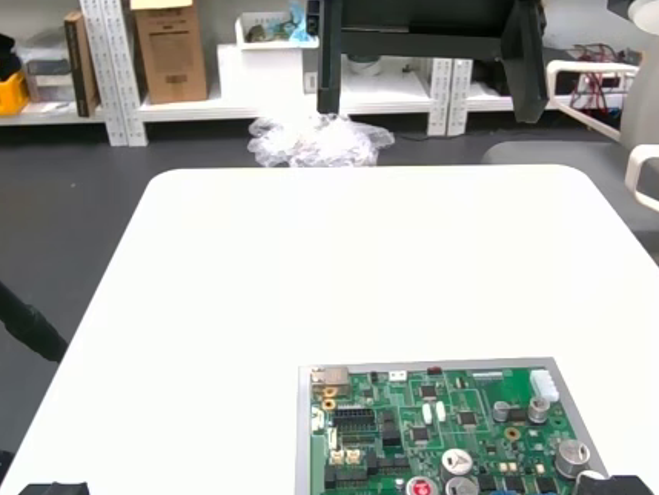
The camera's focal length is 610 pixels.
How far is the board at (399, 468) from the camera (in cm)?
38.8
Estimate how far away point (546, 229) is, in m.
0.88
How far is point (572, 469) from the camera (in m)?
0.37
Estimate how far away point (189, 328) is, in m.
0.70
